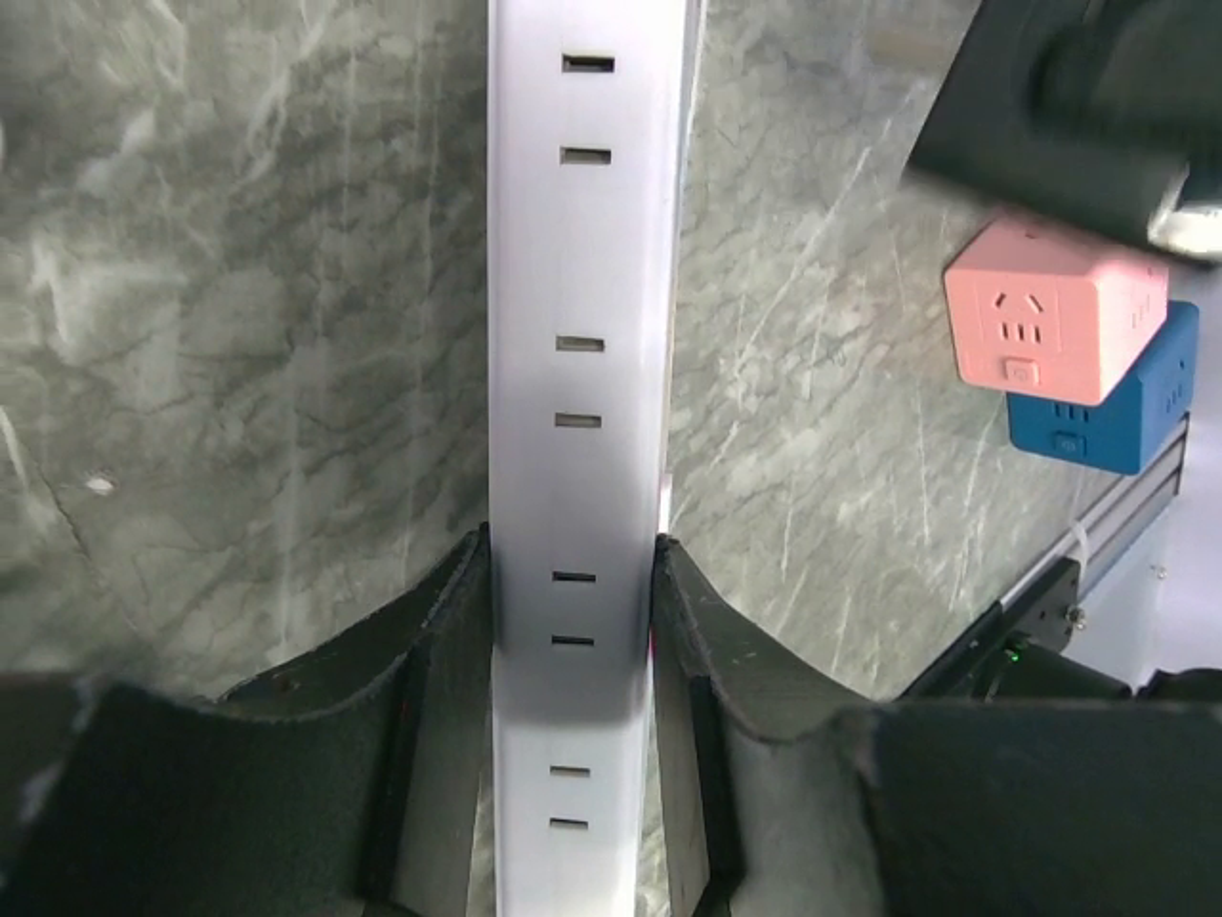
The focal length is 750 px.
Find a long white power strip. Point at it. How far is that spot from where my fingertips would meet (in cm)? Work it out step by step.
Where the fingertips would meet: pixel (578, 552), depth ≈ 14.9 cm
Long white power strip: pixel (592, 77), depth ≈ 10.9 cm
Ahead = object depth - fingertip depth = 10.9 - 14.9 = -4.0 cm
Right of the fingertips ≈ 0.4 cm
Down from the fingertips ≈ -7.4 cm
Total distance = √(ahead² + right² + down²) = √((-4.0)² + 0.4² + (-7.4)²) = 8.4 cm
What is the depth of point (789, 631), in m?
0.30
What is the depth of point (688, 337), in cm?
22.8
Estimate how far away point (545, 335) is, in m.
0.12
